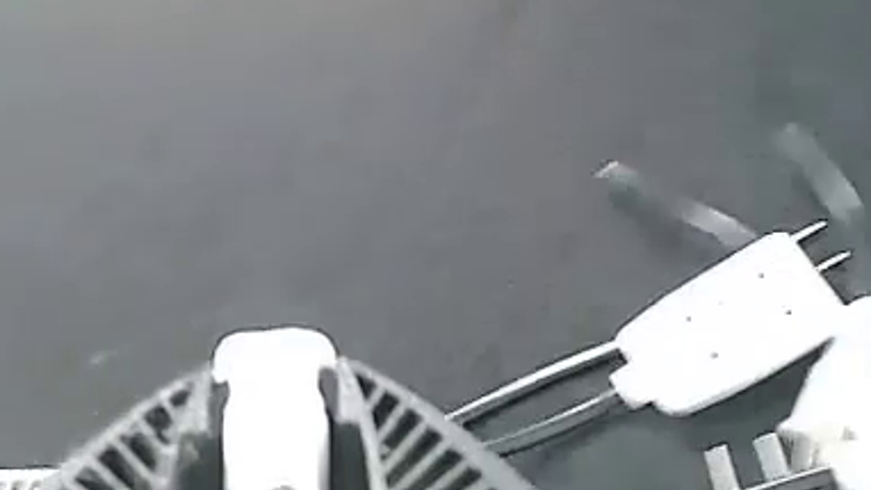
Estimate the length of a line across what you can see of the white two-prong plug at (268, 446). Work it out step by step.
True size ≈ 1.2 cm
Opposite edges: (222, 446), (329, 446)
Apparent size = 329 - 222 = 107 px
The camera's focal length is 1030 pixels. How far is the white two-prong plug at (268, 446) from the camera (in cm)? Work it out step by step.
Depth = focal length · true size / apparent size = 1030 · 1.2 / 107 = 11.6 cm
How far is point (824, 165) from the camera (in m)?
0.322
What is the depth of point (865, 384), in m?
0.259
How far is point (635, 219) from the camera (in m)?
0.341
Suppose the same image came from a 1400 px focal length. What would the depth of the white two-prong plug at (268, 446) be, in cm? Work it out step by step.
Depth = focal length · true size / apparent size = 1400 · 1.2 / 107 = 15.7 cm
